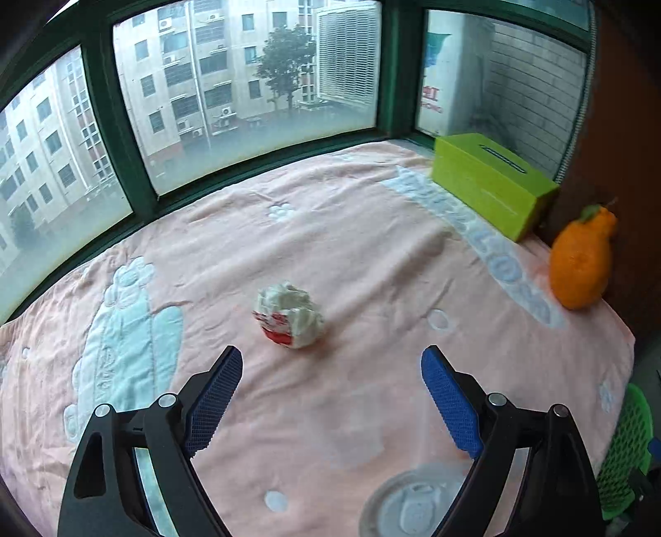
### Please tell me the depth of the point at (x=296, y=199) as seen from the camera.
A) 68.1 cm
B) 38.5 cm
B) 38.5 cm

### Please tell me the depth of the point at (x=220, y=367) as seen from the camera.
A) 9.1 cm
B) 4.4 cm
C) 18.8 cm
A) 9.1 cm

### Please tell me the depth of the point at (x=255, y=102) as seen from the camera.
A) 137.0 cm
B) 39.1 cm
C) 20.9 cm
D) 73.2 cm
B) 39.1 cm

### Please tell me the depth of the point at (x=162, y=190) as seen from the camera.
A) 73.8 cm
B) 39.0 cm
B) 39.0 cm

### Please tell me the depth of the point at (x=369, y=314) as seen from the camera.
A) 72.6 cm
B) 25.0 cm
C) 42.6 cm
B) 25.0 cm

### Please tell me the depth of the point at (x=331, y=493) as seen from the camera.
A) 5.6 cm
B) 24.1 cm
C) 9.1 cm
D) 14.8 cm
D) 14.8 cm

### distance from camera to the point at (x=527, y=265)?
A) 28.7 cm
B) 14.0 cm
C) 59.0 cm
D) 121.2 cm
A) 28.7 cm

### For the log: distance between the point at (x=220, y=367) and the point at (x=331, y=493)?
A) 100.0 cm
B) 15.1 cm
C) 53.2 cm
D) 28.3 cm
B) 15.1 cm

